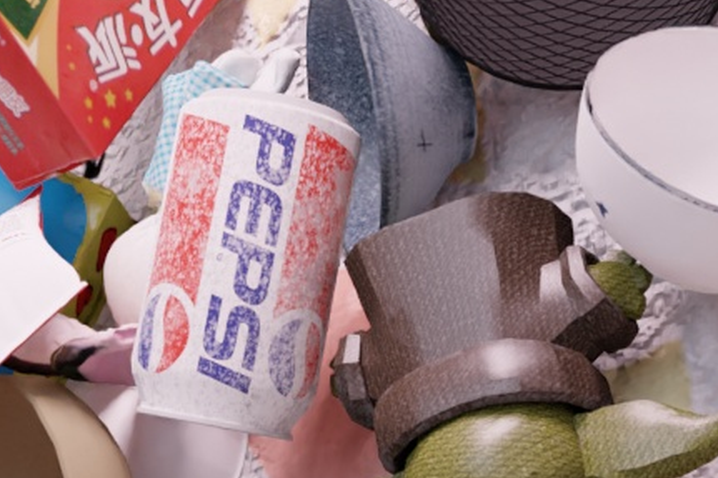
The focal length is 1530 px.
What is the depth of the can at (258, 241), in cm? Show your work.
Endpoints: (276, 92), (212, 426)
Actual span ≈ 14.2 cm
Span in pixels = sqrt((276 - 212)^2 + (426 - 92)^2) = 340 px
Distance from the camera = focal length * actual span / span in pixels = 1530 * 14.2 / 340 = 63.9 cm
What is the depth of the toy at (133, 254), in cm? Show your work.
Endpoints: (276, 50), (67, 379)
Actual span ≈ 18.8 cm
Span in pixels = sqrt((276 - 67)^2 + (379 - 50)^2) = 390 px
Distance from the camera = focal length * actual span / span in pixels = 1530 * 18.8 / 390 = 73.8 cm
